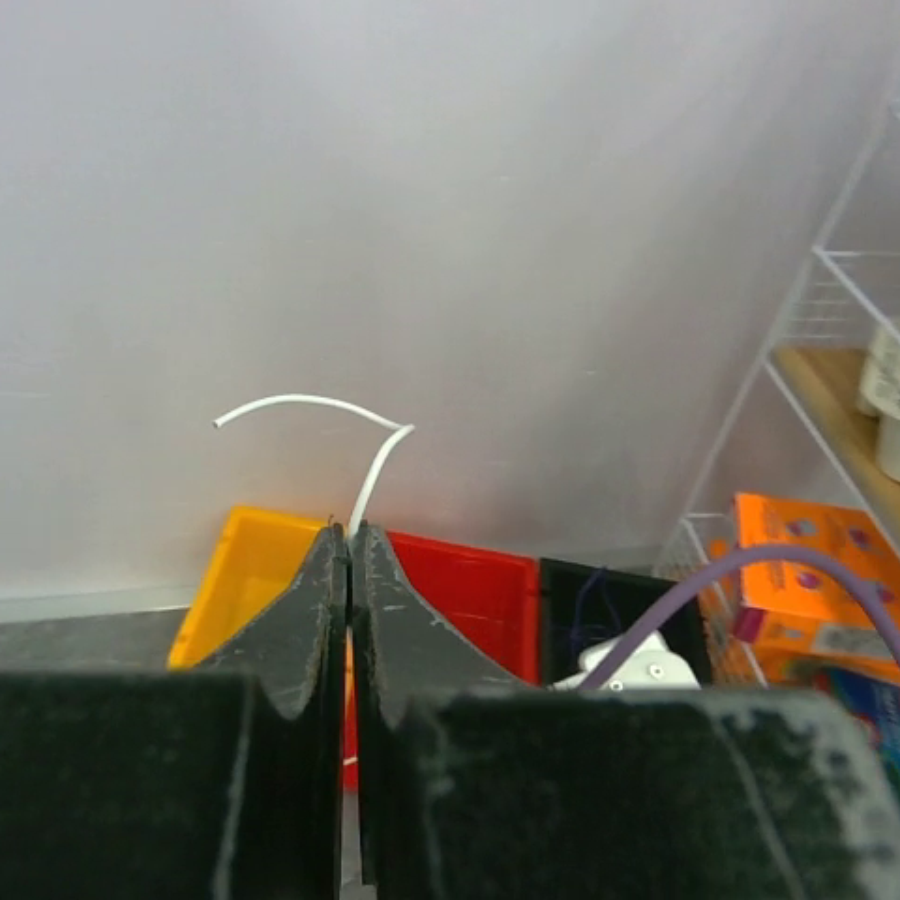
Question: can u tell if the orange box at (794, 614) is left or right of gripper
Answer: Right

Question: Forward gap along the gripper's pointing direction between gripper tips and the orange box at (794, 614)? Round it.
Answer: 0.14 m

